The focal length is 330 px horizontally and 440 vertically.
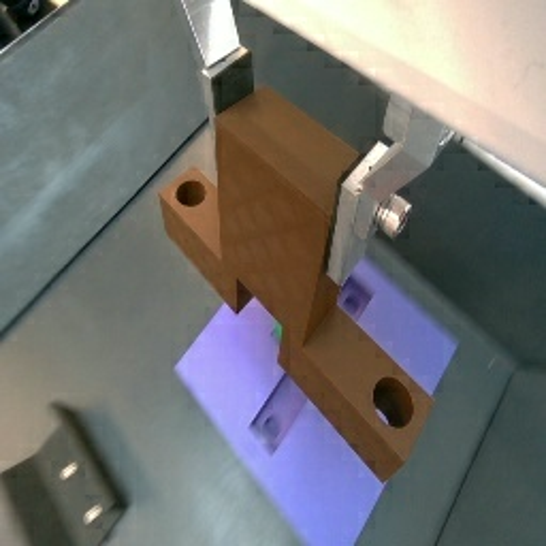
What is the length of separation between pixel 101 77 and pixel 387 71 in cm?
53.8

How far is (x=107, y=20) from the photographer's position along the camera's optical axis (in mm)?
493

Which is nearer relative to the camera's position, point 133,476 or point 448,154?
point 448,154

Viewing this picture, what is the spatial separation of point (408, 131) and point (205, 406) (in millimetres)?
327

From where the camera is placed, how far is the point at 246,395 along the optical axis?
0.369 m

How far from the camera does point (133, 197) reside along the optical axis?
0.533m

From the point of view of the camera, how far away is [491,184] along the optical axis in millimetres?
349

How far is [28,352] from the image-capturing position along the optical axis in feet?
1.495

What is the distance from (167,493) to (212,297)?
192 millimetres

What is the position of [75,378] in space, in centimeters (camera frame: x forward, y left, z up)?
(44.1, 25.5, -10.6)

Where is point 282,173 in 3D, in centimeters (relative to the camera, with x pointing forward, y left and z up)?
(12.6, -0.6, 2.8)

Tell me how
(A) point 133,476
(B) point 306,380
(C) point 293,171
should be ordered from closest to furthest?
(C) point 293,171 < (B) point 306,380 < (A) point 133,476

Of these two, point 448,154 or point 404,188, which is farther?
point 404,188

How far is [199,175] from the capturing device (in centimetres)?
23.3

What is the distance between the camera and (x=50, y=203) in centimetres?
47.5

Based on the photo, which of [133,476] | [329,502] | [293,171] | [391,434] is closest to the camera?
[293,171]

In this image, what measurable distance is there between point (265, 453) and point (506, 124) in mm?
335

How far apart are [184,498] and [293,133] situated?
14.29 inches

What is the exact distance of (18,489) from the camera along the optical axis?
0.373 metres

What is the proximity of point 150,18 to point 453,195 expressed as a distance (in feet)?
1.590

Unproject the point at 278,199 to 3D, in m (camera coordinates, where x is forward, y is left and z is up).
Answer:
(0.133, -0.005, 0.022)

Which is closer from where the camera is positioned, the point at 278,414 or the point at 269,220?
the point at 269,220

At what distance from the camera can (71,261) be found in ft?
1.635
